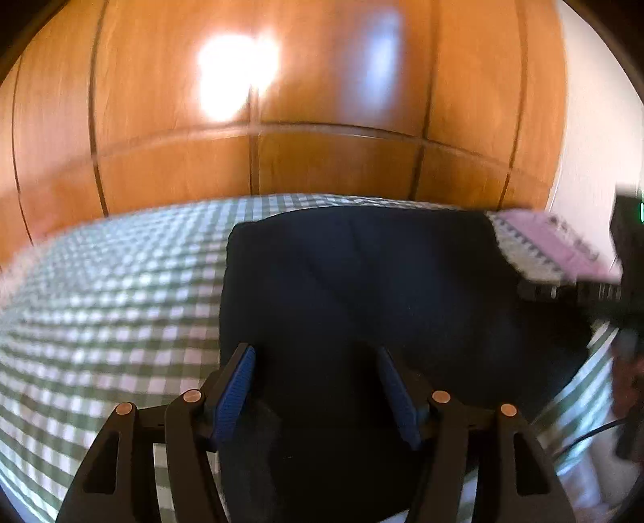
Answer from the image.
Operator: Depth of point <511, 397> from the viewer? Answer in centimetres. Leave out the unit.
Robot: 10.5
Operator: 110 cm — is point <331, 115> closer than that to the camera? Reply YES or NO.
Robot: YES
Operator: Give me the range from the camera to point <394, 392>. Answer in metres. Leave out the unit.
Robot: 0.086
